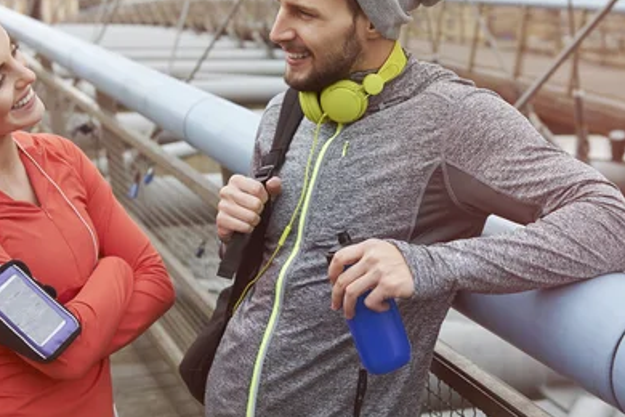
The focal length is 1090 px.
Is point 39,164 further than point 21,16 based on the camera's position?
No

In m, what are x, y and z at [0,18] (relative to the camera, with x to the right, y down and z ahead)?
(-1.87, -1.14, 6.58)

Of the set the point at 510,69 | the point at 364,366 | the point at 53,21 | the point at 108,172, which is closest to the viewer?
the point at 364,366

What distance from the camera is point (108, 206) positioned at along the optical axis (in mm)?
1881

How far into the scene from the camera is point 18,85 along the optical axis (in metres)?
1.67

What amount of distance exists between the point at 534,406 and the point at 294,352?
0.33 metres

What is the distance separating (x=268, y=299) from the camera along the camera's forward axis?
1.55m

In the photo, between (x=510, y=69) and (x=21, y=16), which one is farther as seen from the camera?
(x=510, y=69)

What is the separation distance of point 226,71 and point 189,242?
7986 mm

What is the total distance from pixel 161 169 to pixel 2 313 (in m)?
1.63

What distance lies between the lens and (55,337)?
1.55 metres

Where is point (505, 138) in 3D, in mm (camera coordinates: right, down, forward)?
(236, -85, 1329)

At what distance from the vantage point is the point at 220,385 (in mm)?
1616

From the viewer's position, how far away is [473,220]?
1460 mm

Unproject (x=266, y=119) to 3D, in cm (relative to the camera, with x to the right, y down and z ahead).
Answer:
(-7, -14, 173)

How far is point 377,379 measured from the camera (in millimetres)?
1474

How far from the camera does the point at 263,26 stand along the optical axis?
13725 mm

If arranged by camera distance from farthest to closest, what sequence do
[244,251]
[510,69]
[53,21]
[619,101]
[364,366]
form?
[53,21]
[510,69]
[619,101]
[244,251]
[364,366]

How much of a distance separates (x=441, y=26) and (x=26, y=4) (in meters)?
5.28

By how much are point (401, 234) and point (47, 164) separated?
662 millimetres

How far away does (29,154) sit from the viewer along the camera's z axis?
176 cm

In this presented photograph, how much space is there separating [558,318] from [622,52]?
35.8 ft

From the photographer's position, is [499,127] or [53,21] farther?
[53,21]
